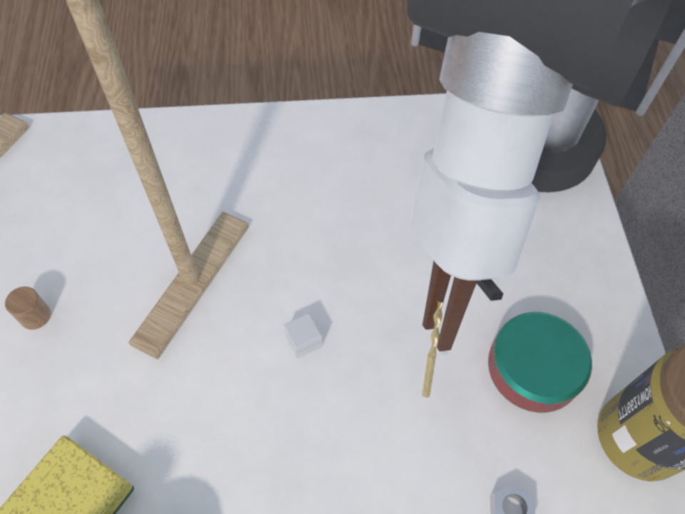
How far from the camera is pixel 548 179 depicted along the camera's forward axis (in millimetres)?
680

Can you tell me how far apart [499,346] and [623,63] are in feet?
0.847

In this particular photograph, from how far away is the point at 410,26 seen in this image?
69.38 inches

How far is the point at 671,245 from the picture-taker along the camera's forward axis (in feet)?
2.860

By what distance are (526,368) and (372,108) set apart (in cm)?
34.6

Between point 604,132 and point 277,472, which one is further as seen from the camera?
point 604,132

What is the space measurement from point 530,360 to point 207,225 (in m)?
0.339

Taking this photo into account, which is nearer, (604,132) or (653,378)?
(653,378)

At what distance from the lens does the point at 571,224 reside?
68.5 centimetres

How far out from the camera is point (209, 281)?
0.638 m

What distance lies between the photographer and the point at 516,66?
1.157ft

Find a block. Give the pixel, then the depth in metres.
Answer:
[302,335], 0.591 metres

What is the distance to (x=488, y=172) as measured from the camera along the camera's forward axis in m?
0.392

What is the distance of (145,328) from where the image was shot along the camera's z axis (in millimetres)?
607

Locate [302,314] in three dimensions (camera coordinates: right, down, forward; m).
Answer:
(-0.038, 0.054, 0.629)

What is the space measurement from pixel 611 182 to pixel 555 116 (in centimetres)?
97.4

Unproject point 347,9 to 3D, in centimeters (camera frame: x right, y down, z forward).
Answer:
(1.2, -66.5, 178.9)

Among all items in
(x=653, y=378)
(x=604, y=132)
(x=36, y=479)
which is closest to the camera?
(x=653, y=378)
